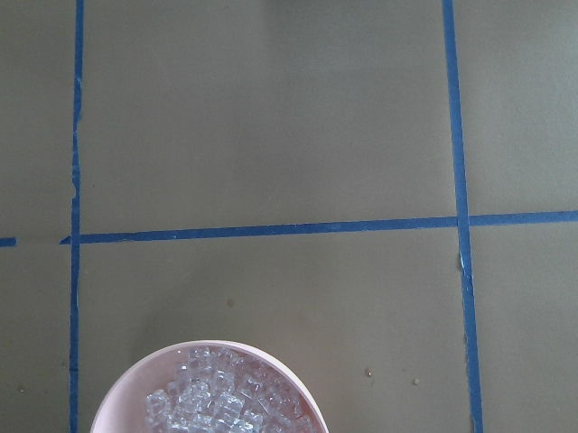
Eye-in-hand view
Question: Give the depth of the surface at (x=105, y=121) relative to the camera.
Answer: Roughly 46.3 cm from the viewpoint.

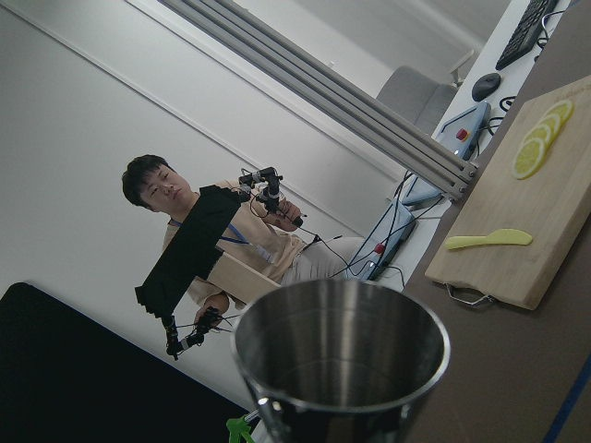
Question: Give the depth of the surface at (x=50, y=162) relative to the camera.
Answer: Roughly 244.5 cm from the viewpoint.

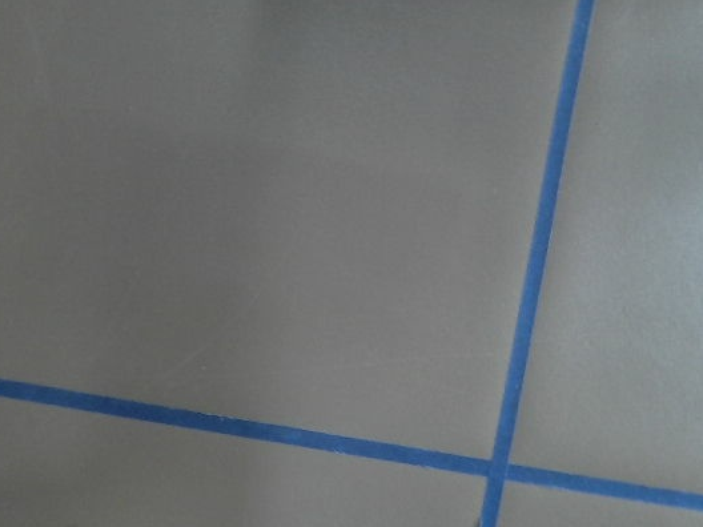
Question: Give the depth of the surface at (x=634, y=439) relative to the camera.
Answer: Roughly 36.4 cm from the viewpoint.

